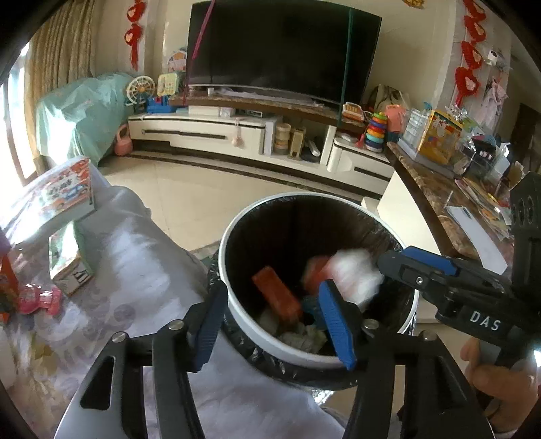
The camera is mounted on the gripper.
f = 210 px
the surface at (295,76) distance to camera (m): 0.989
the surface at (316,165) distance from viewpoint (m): 1.211
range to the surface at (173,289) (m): 0.159
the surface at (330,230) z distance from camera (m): 0.275
